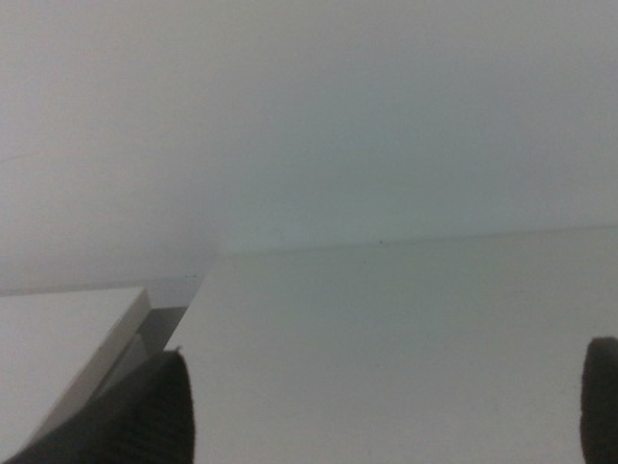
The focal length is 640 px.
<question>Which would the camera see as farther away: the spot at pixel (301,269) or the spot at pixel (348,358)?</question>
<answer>The spot at pixel (301,269).</answer>
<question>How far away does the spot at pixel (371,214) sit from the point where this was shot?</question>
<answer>65 cm.</answer>
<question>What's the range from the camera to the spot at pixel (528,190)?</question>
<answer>62 cm.</answer>
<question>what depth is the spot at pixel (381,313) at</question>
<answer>53 cm.</answer>
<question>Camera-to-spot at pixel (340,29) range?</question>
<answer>58 cm.</answer>
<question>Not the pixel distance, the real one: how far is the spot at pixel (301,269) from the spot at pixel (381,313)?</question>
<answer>13 cm.</answer>
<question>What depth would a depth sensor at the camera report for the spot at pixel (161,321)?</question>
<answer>66 cm.</answer>
